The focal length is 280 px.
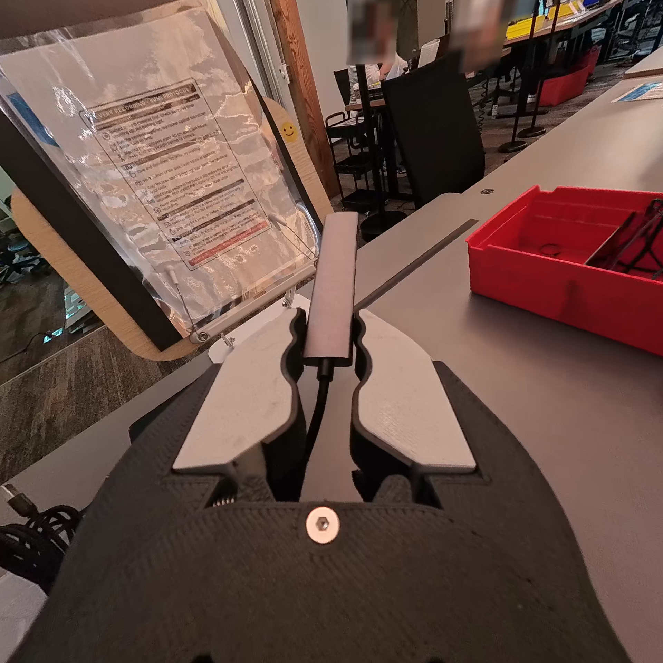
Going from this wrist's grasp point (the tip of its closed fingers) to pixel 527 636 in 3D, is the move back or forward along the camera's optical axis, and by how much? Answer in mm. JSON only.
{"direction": "back", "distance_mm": 105}

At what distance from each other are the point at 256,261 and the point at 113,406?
5.759 feet

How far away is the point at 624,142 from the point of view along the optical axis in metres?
0.806

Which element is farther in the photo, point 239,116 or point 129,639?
point 239,116

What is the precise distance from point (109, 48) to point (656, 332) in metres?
0.658

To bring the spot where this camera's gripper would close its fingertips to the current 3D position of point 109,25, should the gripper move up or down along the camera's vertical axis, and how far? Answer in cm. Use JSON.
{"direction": "up", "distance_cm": 29.6}

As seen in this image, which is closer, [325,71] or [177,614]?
[177,614]

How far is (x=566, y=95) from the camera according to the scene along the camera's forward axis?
3253 mm

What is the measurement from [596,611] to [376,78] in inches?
115.80

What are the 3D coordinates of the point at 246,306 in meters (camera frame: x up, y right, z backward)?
(0.034, -0.115, -0.376)

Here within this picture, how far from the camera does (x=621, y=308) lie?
1.072 ft

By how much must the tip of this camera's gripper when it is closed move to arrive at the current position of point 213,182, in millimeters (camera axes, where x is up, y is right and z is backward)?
(178, -147, -206)

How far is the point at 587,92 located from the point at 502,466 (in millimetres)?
5297

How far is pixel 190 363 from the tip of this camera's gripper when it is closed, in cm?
49.4

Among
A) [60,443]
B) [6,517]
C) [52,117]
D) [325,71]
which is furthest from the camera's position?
[325,71]

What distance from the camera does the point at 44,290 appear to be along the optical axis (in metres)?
3.485

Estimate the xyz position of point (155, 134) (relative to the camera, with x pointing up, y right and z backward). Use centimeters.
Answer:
(22.1, -19.7, -31.2)

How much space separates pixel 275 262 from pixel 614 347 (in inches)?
18.18

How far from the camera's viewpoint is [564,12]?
2.922m

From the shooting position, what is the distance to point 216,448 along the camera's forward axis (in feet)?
0.220

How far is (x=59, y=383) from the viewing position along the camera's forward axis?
1922 millimetres

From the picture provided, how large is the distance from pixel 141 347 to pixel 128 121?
0.817ft

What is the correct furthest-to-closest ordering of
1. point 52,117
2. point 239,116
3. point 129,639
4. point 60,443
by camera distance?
1. point 60,443
2. point 239,116
3. point 52,117
4. point 129,639

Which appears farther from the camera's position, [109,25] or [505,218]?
[505,218]

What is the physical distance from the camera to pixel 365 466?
7.4 centimetres

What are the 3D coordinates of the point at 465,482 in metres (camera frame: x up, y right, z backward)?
(-0.033, 0.029, -0.060)

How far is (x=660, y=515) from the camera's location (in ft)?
0.793
